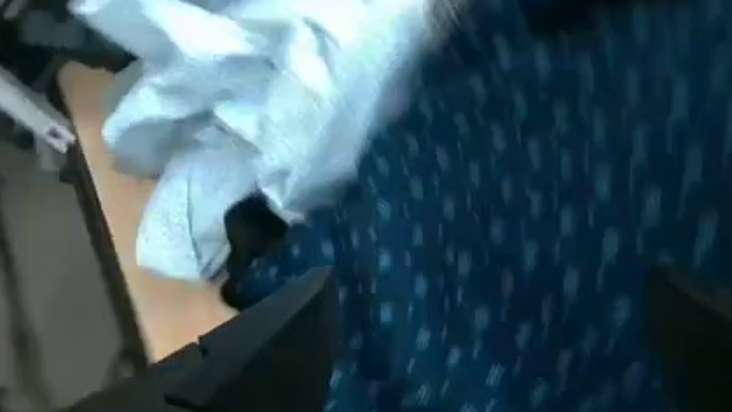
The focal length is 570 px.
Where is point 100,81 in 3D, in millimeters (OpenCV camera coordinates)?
(-237, -113, 544)

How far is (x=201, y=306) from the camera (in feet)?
1.34

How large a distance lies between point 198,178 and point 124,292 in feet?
0.42

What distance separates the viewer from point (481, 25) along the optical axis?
20.8 cm

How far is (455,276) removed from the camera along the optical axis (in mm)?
217

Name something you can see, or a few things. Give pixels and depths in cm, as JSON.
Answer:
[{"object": "navy shirt", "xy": [717, 135], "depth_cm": 15.4}]

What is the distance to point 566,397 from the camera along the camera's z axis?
187mm

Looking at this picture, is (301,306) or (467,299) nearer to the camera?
(301,306)

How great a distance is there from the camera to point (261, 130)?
0.959 feet

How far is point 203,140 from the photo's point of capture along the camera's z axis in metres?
0.41

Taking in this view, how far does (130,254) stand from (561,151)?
1.240 ft

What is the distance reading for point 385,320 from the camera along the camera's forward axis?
234 millimetres

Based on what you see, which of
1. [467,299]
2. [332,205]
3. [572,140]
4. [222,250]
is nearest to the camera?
[572,140]

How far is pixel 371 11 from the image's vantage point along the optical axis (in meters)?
0.25

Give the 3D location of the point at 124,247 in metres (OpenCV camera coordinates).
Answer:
(-0.186, 0.032, 0.473)

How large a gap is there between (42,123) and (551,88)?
1.660ft

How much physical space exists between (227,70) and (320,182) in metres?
0.09

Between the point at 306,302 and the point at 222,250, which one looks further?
the point at 222,250
